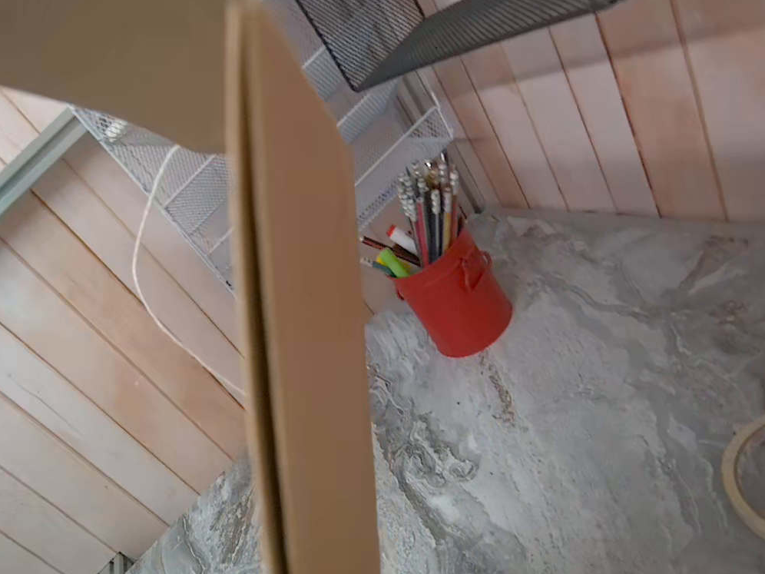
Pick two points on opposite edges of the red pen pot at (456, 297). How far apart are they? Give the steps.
Real span ≈ 8.5 cm
Edges: (424, 325), (493, 275)
Span in pixels = √((493 - 424)² + (325 - 275)²) = 85 px
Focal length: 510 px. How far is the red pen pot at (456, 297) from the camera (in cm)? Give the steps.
Distance from the camera = focal length · real span / span in pixels = 510 · 8.5 / 85 = 51.0 cm
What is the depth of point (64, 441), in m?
0.716
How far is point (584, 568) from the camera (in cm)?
34.7
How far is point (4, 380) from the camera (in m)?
0.673
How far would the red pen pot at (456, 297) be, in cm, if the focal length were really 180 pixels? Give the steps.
Distance from the camera = focal length · real span / span in pixels = 180 · 8.5 / 85 = 18.0 cm
